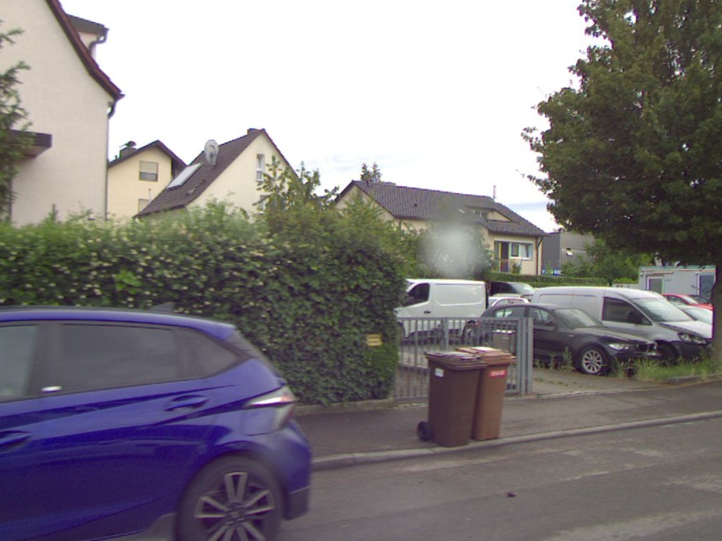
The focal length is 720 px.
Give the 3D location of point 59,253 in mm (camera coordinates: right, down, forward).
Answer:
(-2981, -163, 6870)

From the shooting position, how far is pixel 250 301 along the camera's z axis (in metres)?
8.08

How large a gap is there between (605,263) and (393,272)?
44593 mm

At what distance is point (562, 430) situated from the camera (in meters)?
8.44

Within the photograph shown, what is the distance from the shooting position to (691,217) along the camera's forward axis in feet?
42.3

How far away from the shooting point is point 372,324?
30.3 ft

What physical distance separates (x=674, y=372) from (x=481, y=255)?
25.3m

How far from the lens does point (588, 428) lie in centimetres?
851

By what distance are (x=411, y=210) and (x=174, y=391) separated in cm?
4583

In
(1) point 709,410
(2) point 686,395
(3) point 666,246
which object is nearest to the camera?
(1) point 709,410

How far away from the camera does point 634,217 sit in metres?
14.7

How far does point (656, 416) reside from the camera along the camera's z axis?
9.42 metres

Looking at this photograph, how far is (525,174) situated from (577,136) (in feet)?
3.98

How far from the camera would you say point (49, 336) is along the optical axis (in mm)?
3672

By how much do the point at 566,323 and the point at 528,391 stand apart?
523cm

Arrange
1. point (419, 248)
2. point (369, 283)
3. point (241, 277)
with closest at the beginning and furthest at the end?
point (241, 277)
point (369, 283)
point (419, 248)

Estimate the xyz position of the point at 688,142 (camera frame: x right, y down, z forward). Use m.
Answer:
(5.22, -1.98, 12.17)

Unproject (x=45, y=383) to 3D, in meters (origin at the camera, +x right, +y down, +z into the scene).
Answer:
(-1.61, 0.55, 3.53)

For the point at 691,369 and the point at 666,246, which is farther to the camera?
the point at 666,246

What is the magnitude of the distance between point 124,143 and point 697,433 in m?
56.4

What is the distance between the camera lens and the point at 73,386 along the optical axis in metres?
3.65

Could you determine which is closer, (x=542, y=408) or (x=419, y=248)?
(x=542, y=408)

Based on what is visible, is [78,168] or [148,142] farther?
[148,142]
